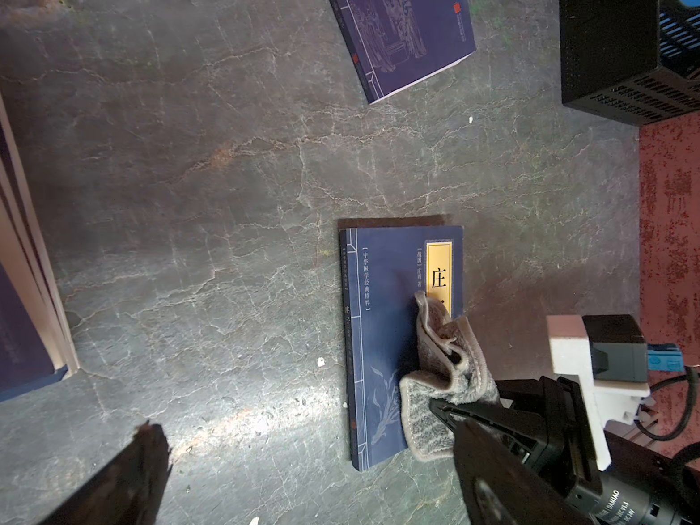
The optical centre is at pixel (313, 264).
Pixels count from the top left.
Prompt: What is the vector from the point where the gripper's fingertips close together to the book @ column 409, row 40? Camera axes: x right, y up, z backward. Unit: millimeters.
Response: (88, 241, -175)

